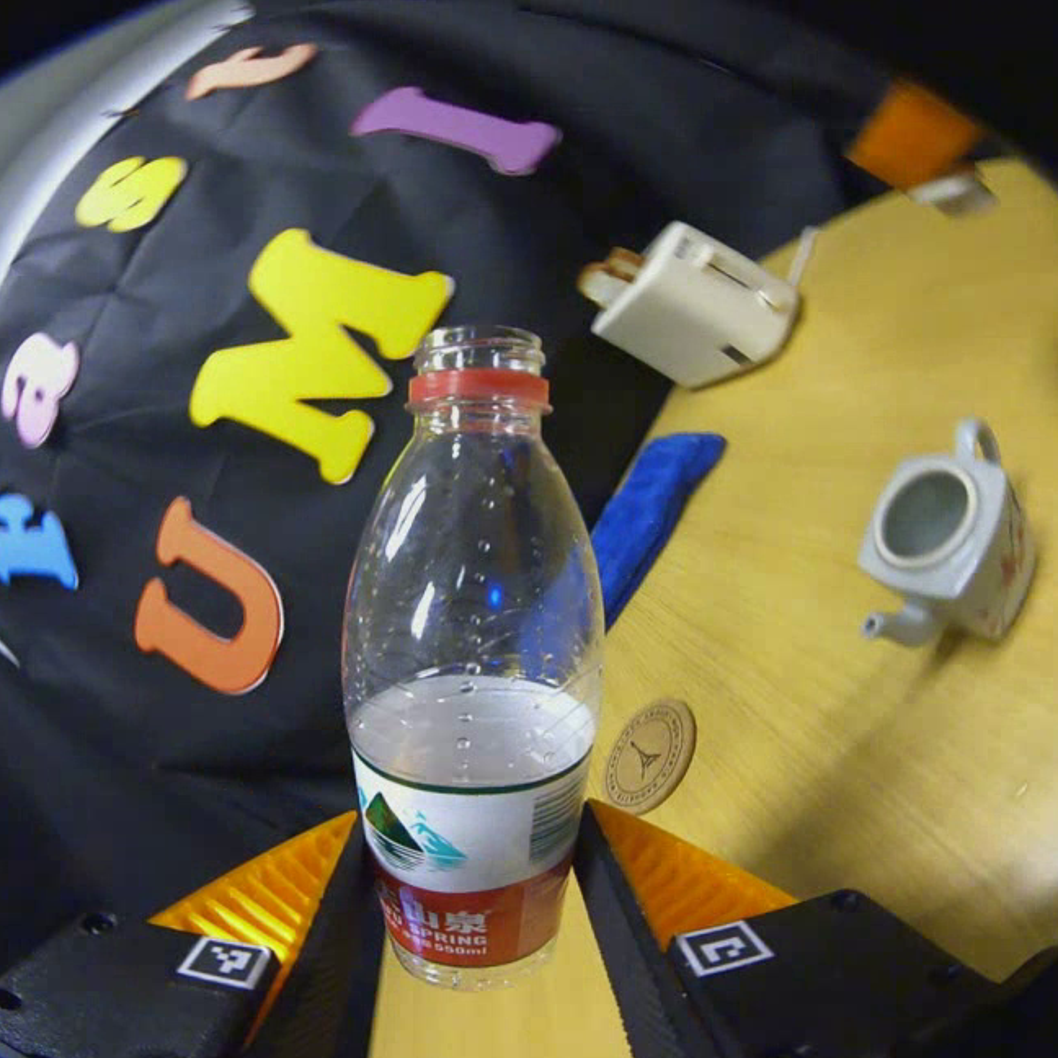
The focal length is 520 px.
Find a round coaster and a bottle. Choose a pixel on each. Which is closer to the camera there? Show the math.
Round coaster: pixel (655, 746), depth ≈ 33.0 cm
Bottle: pixel (474, 583), depth ≈ 9.3 cm
Depths: 9.3 < 33.0
Answer: bottle
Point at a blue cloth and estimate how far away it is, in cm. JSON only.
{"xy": [642, 515], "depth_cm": 50.2}
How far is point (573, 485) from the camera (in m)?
0.618
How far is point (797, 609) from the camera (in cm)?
26.8
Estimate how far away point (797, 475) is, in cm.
32.0
